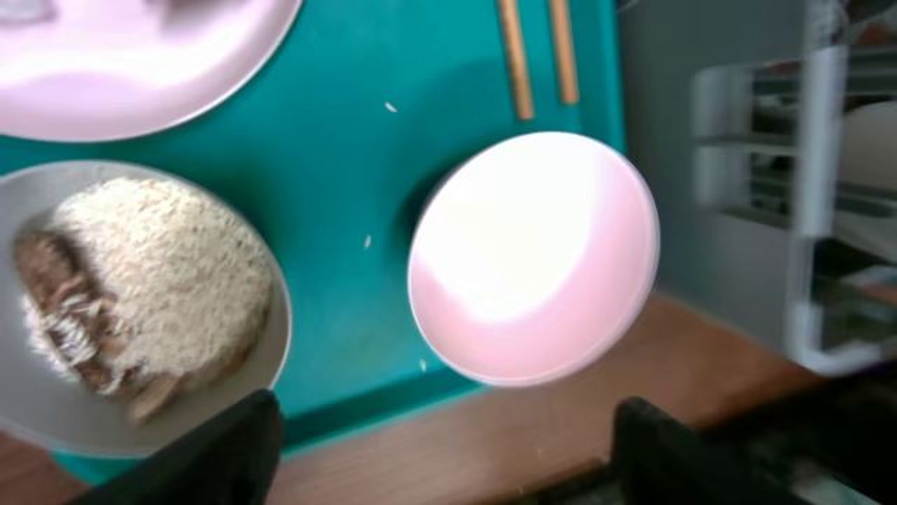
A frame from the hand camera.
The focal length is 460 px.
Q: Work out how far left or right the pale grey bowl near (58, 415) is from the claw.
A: Should be 15.5 centimetres left.
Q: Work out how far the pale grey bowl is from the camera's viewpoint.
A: 18.0 centimetres.
